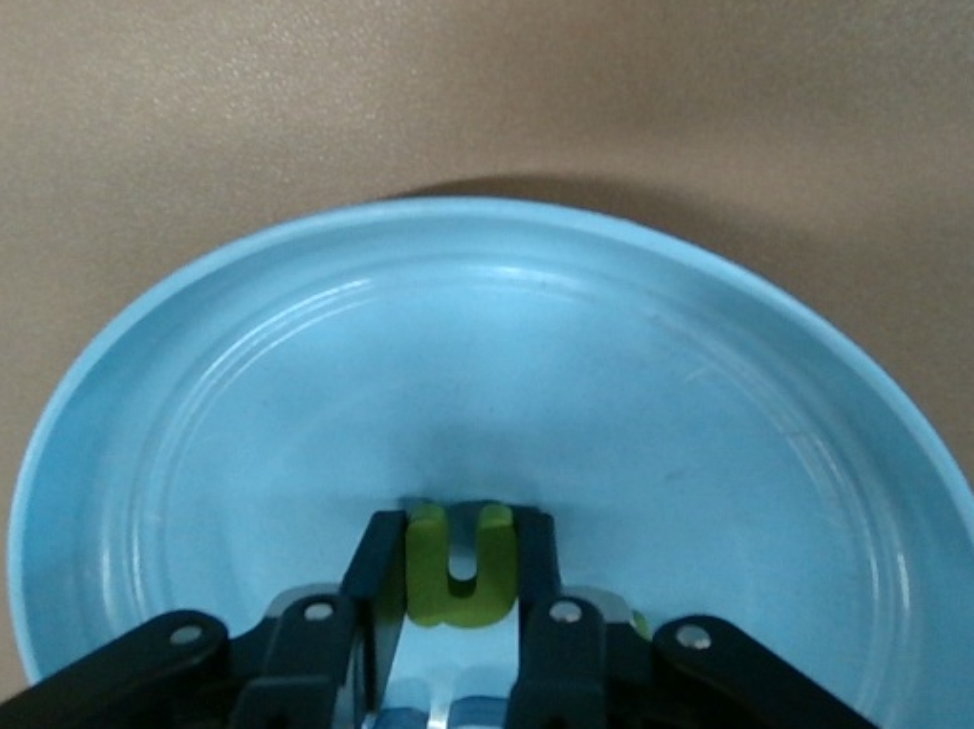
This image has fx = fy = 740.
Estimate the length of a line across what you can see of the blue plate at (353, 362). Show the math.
Physical span ≈ 16.8 cm
Opposite edges: (41, 420), (973, 498)
Apparent span = √((973 − 41)² + (498 − 420)²) = 935 px
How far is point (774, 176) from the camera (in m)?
0.139
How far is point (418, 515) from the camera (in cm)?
15.1
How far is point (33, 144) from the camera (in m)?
0.153
